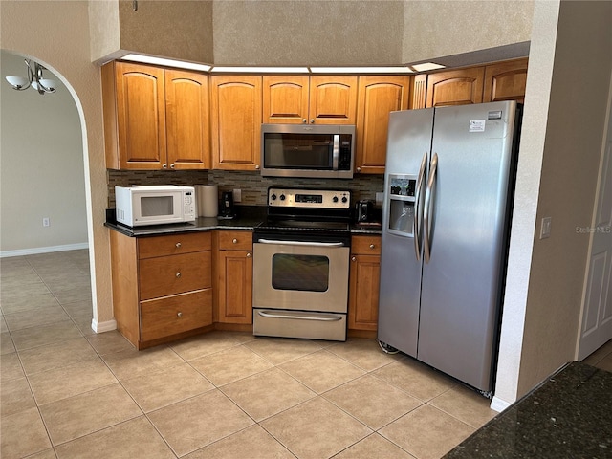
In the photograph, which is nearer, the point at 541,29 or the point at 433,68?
the point at 541,29

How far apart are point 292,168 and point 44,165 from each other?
439cm

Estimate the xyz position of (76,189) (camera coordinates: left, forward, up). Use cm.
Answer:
(339, 658, 59)

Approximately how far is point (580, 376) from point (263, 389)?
2019mm

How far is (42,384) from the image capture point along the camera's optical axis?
2867 mm

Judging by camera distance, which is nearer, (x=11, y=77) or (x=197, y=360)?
(x=197, y=360)

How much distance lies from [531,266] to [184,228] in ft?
7.93

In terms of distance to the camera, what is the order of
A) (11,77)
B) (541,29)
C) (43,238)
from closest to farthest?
(541,29)
(11,77)
(43,238)

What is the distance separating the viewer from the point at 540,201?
2.39m

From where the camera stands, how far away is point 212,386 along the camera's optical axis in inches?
113

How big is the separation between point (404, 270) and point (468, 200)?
0.70 metres

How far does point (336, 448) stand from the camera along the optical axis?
2275 mm

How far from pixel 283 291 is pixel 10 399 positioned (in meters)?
1.90

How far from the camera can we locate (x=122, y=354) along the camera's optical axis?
3.31 m

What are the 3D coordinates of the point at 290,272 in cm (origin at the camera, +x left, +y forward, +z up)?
(13, 353, -34)

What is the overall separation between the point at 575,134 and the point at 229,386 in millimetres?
2595

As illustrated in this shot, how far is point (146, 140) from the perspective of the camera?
11.4 feet

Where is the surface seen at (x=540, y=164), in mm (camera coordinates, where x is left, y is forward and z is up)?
(-1234, 2334, 339)

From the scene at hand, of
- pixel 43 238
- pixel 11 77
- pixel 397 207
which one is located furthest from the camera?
pixel 43 238

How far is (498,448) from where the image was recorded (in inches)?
35.8

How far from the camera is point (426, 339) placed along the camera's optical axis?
3037mm

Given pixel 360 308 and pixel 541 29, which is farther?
pixel 360 308

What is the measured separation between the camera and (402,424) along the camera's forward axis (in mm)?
2498
